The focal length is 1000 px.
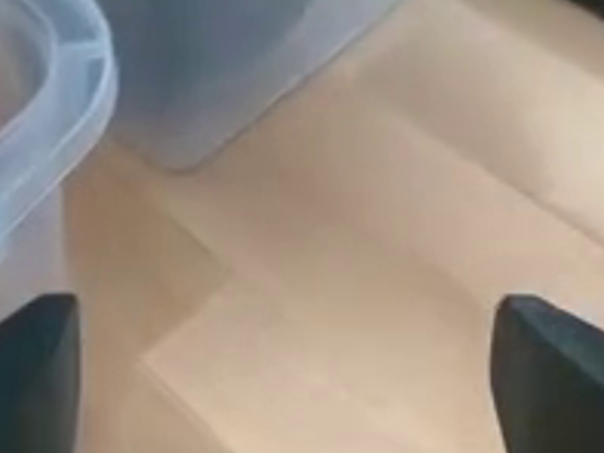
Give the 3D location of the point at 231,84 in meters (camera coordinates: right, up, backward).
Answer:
(-0.024, 0.048, -0.332)

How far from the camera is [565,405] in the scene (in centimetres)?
9.3

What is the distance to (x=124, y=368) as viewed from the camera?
308mm

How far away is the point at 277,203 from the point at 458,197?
6.3 cm

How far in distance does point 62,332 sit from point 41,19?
111 mm

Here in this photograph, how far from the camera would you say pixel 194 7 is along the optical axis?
0.283m

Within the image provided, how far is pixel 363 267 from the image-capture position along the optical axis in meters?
0.335

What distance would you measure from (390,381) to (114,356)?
0.278 ft

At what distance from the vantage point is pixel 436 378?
314mm

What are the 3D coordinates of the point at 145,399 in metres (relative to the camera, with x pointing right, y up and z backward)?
(-0.048, -0.052, -0.302)

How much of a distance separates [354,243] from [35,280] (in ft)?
0.469

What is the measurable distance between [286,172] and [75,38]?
0.177m

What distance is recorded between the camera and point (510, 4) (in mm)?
414

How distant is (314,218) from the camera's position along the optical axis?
0.346 m

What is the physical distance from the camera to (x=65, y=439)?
0.093 meters

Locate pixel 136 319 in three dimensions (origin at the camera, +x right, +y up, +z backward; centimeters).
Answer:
(-5.3, -2.9, -31.9)

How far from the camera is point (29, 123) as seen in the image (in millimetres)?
171

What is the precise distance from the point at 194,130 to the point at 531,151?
0.124 metres
